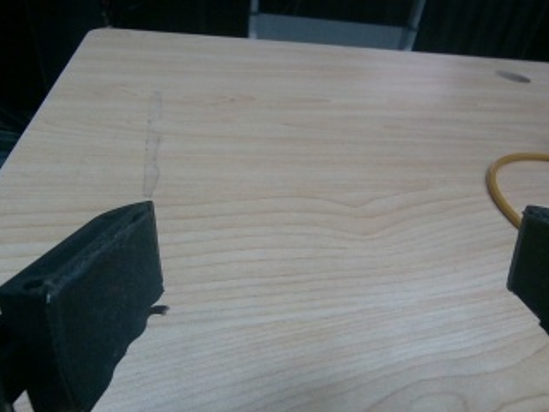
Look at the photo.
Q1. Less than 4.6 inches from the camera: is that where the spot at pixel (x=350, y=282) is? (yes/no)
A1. No.

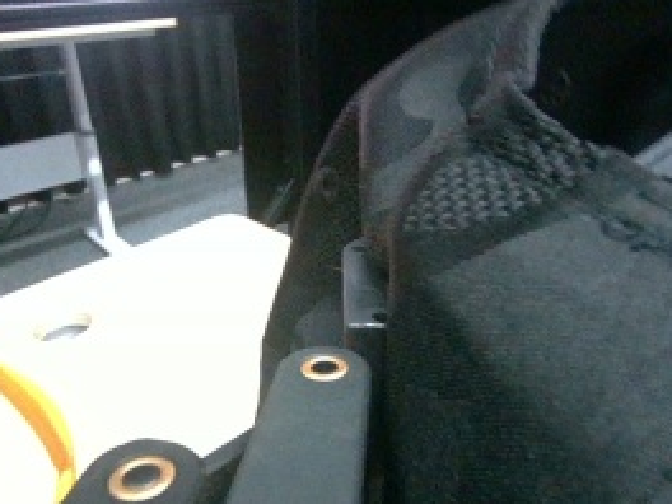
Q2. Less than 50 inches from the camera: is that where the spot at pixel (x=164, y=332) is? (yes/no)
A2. Yes.

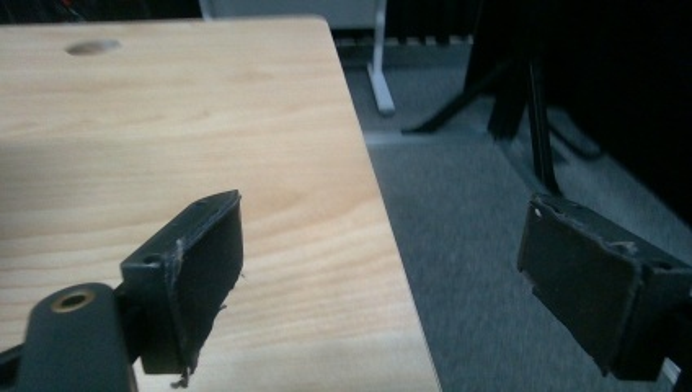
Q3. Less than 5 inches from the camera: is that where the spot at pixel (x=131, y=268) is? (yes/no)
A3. Yes.

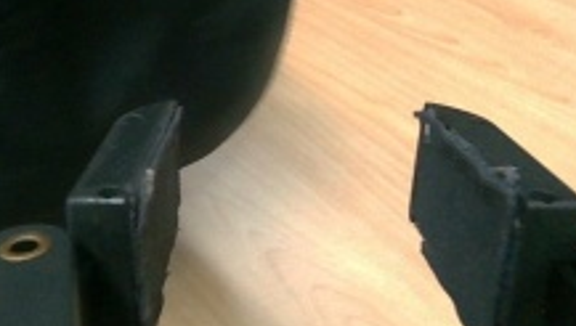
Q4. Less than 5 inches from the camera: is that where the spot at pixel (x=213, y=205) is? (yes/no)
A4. No.

